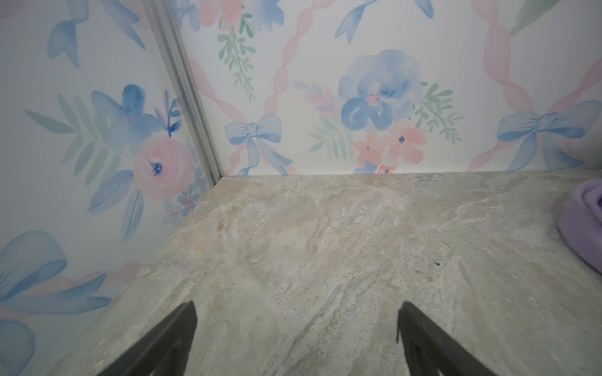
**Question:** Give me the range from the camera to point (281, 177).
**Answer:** 19.3 inches

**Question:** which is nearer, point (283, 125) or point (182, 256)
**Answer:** Point (182, 256)

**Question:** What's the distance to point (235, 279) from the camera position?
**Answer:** 11.0 inches

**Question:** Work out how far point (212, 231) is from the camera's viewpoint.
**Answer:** 14.4 inches

